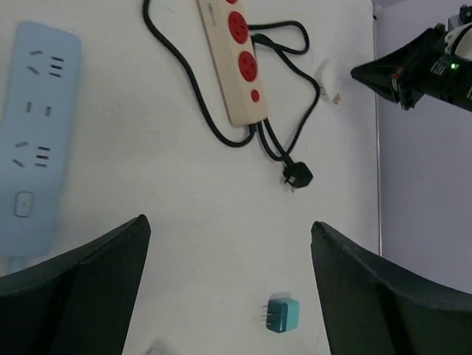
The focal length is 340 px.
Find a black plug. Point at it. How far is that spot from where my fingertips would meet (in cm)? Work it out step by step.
Where the fingertips would meet: at (229, 227), depth ~ 14.9 cm
Black plug: at (298, 175), depth ~ 48.5 cm
Forward = object depth - fingertip depth = 48.5 - 14.9 = 33.6 cm
Right of the fingertips ~ 8.6 cm
Down from the fingertips ~ -3.4 cm
Distance = sqrt(forward**2 + right**2 + down**2) = sqrt(33.6**2 + 8.6**2 + (-3.4)**2) = 34.8 cm
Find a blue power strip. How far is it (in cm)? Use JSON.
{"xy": [21, 215], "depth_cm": 24.0}
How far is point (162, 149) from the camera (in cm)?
35.6
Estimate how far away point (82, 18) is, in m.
0.297
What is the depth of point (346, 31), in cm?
63.7
